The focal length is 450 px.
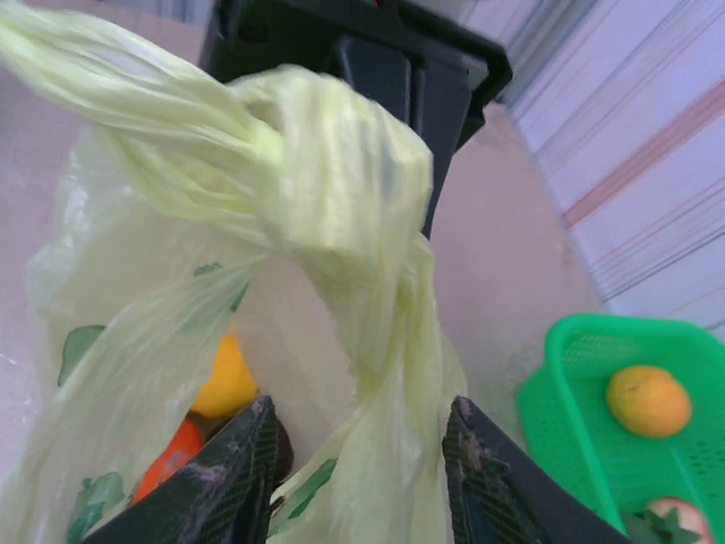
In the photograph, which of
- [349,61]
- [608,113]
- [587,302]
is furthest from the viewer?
[608,113]

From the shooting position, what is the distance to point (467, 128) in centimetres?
17.1

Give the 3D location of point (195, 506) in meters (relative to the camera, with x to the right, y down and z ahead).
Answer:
(-0.021, 0.031, 0.058)

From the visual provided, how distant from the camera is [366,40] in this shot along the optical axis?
4.73 inches

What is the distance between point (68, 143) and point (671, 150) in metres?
0.682

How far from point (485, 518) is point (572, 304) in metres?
0.558

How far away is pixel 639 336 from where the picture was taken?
17.29 inches

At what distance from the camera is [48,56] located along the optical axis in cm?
6.9

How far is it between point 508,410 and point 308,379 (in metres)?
0.205

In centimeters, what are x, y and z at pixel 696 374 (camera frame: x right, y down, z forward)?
(36.0, 11.3, 47.3)

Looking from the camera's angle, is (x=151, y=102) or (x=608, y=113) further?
(x=608, y=113)

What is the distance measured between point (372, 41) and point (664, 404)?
0.472 metres

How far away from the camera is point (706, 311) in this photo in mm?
509

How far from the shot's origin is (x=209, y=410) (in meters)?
0.305

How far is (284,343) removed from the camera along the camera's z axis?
391 millimetres

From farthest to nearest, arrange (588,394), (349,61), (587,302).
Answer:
(587,302)
(588,394)
(349,61)

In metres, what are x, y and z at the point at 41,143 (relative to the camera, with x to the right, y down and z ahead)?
(-0.292, -0.115, 0.405)

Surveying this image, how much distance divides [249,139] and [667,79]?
0.679 meters

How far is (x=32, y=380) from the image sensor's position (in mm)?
306

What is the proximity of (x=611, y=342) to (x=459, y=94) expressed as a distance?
1.296 ft

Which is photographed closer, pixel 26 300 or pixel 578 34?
pixel 26 300

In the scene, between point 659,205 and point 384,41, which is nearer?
point 384,41

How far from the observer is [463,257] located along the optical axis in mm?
536
